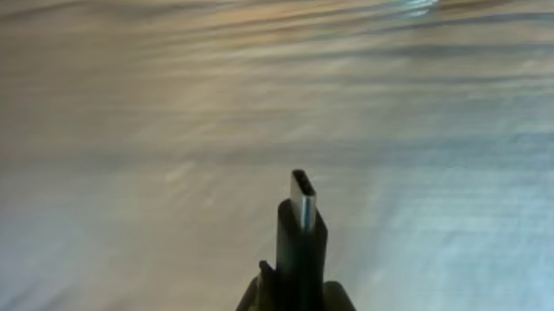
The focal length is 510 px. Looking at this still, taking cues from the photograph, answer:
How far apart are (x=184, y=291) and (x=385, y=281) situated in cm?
10.7

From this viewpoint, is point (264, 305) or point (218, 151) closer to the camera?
point (264, 305)

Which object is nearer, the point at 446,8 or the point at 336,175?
the point at 446,8

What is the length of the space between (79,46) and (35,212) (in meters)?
0.109

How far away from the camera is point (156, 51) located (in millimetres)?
210

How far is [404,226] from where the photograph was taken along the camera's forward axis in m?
0.200

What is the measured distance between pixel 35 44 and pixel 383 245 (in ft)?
0.582

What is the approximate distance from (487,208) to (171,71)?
0.442ft

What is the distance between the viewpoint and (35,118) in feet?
0.836

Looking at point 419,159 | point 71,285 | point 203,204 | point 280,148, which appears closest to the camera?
point 419,159

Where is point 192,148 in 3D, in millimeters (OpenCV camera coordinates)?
(-36, -3, 225)

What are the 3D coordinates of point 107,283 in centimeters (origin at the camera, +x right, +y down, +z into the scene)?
(-9.1, 6.9, 28.8)

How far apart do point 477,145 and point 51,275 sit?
0.248 metres

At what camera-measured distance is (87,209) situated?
26.9 centimetres

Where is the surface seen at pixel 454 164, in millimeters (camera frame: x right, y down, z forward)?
(64, 3, 180)

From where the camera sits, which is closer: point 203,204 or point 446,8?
point 446,8

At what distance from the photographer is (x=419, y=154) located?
0.184 meters

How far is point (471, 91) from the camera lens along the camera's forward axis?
167mm

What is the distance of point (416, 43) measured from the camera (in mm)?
167

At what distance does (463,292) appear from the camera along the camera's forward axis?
20.3 cm

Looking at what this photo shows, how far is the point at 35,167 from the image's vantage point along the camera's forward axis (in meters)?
0.270

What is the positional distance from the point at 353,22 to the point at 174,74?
0.080 metres

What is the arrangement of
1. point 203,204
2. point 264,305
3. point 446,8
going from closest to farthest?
point 264,305 < point 446,8 < point 203,204
